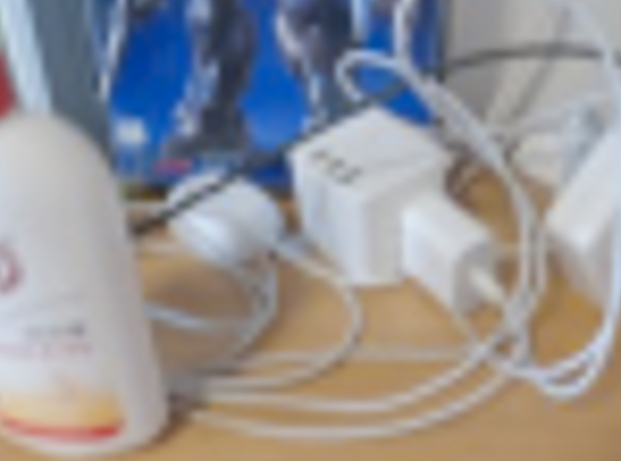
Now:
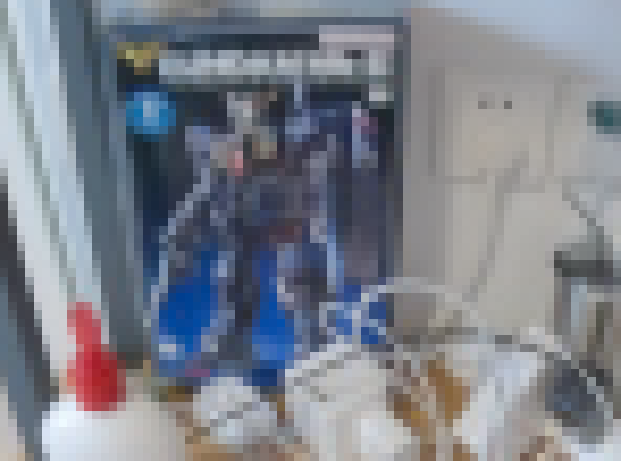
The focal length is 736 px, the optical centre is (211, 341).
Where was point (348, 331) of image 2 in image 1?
[382, 91]
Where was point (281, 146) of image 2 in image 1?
out of view
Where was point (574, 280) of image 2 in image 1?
out of view
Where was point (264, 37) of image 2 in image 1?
out of view
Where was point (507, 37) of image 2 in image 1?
out of view
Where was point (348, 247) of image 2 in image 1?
out of view
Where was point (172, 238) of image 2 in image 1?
out of view
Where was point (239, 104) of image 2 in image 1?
out of view
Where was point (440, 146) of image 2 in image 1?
out of view
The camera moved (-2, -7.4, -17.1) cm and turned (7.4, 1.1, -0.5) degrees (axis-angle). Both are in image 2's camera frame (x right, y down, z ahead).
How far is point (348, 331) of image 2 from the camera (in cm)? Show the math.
Same point in image 1: (382, 91)
Lens distortion: too large to triangulate
Estimated depth ~ 55.4 cm
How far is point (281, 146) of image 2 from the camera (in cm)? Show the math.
Same point in image 1: out of view, so can't triangulate
Estimated depth ~ 47.5 cm
